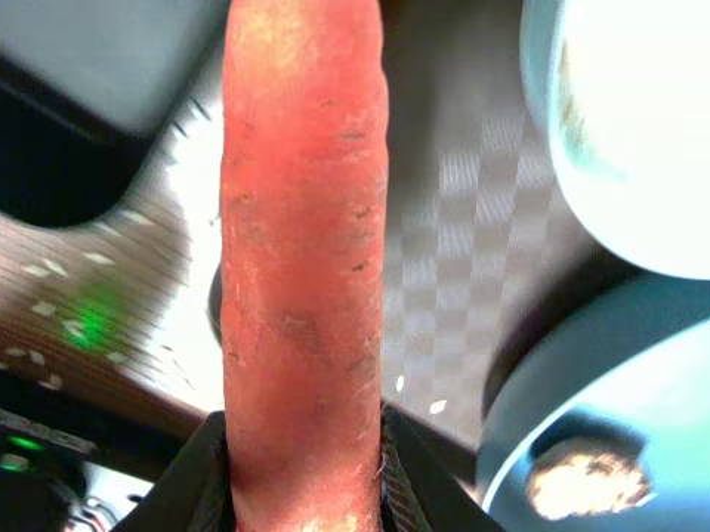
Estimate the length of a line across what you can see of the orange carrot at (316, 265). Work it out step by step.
Physical size ≈ 2.5 cm
Edge pixels: (222, 264), (382, 267)
Size in the image = √((382 − 222)² + (267 − 264)²) = 160 px
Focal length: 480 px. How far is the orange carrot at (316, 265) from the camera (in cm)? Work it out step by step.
Distance = focal length × physical size / size in the image = 480 × 2.5 / 160 = 7.5 cm
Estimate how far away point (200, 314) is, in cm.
18.4
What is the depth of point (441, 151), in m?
0.149
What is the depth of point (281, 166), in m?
0.069
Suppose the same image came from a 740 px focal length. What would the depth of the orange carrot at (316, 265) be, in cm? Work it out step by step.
Distance = focal length × physical size / size in the image = 740 × 2.5 / 160 = 11.6 cm
